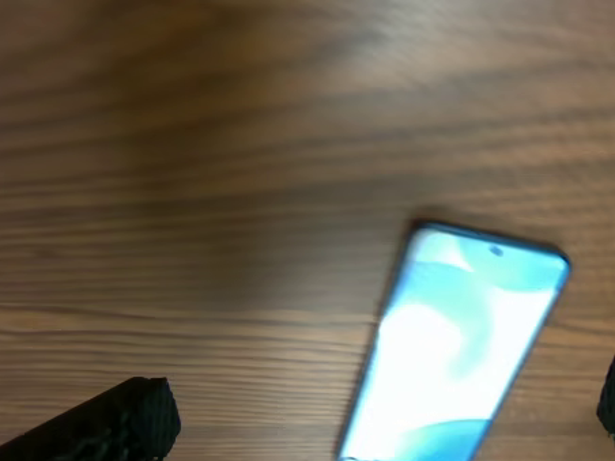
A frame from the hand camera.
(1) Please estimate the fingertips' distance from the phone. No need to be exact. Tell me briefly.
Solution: Around 13 cm to the phone.
